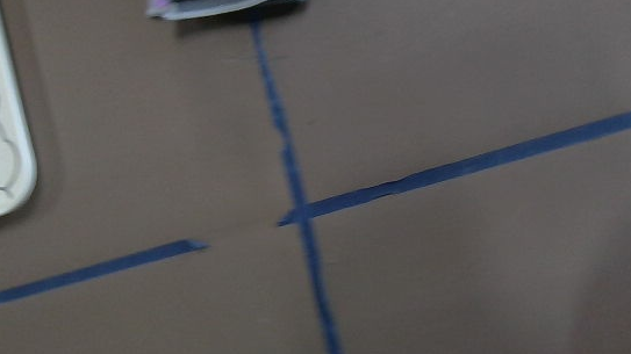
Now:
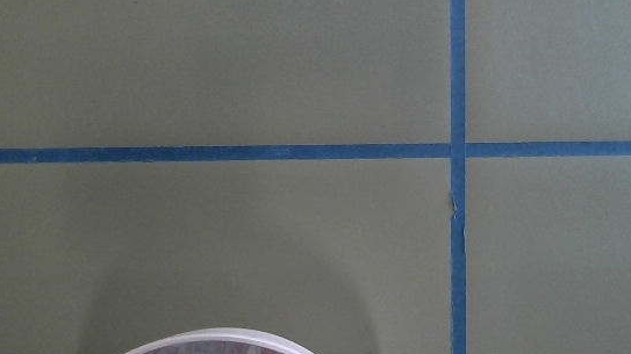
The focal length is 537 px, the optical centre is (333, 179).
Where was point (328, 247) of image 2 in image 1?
out of view
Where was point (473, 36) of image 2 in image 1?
out of view
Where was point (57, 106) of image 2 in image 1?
[410, 131]
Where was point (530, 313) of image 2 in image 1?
out of view
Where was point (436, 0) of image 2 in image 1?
out of view
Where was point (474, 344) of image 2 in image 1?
out of view
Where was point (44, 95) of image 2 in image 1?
[394, 124]
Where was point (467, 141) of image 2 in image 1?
out of view
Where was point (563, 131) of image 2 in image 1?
out of view
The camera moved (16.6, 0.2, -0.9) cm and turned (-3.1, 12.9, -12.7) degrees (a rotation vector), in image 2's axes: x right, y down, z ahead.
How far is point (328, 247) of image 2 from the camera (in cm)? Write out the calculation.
Match in image 1: out of view, so can't triangulate
Depth ≈ 37.0 cm
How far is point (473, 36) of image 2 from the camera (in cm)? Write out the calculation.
Match in image 1: out of view, so can't triangulate
Depth ≈ 36.9 cm
